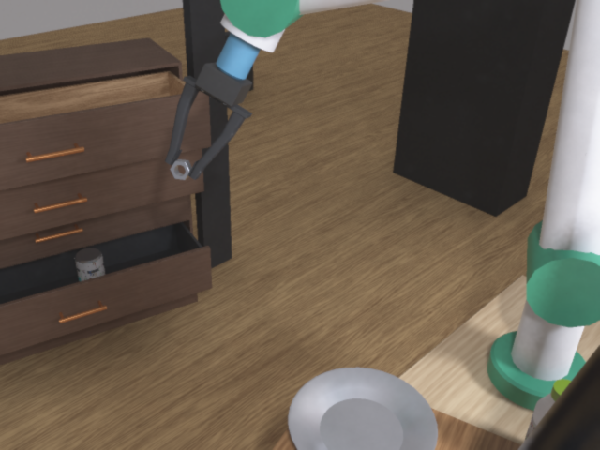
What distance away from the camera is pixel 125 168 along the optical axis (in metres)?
1.56

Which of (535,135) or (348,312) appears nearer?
(348,312)

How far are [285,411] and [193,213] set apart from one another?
3.548ft

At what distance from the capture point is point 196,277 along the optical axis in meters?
1.81

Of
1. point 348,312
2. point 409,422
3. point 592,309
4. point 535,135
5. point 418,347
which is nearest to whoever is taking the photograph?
point 592,309

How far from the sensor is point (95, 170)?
1.45 meters

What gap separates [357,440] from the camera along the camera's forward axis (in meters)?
0.79

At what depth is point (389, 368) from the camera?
1.84 meters

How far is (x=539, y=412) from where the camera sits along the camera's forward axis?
719 millimetres

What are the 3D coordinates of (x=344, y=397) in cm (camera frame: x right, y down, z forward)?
(5.9, 22.9, 84.5)

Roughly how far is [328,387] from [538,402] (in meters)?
0.26

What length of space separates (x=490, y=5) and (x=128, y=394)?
70.26 inches

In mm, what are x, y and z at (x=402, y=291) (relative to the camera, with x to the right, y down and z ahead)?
(348, 224, 2152)

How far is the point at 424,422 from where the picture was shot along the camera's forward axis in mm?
799

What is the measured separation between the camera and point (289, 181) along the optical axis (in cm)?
280.0

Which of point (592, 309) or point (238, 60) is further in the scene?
point (238, 60)

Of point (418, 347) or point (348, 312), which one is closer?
point (418, 347)

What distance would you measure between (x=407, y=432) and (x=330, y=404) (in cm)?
10.5

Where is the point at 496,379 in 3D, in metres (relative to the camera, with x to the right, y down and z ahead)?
(0.268, 0.210, 0.865)

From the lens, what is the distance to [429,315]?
204.8cm

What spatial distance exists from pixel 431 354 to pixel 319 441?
0.772 ft

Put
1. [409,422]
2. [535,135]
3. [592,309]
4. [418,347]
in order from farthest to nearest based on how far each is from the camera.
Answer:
[535,135]
[418,347]
[409,422]
[592,309]

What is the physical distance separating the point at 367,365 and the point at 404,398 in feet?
3.38
